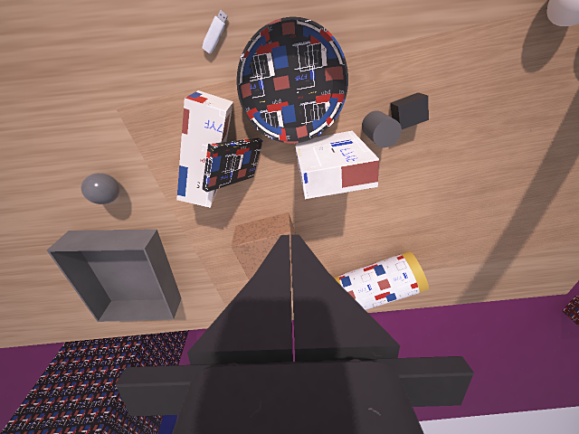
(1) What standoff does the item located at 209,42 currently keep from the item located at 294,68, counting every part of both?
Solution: ~30 mm
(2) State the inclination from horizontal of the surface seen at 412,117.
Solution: ~0 degrees
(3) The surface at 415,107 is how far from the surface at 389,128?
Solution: ~43 mm
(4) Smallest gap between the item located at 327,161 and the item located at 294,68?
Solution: ~5 mm
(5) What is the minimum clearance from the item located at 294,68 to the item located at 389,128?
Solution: ~39 mm
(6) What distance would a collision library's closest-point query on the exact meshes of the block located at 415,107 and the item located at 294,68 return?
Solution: ~62 mm
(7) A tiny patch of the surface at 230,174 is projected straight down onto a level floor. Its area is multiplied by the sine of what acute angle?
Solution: ~35 degrees
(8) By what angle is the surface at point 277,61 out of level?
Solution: ~0 degrees
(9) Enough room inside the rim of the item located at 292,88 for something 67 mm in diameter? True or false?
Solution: true
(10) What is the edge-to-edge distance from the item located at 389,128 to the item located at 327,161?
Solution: ~12 mm
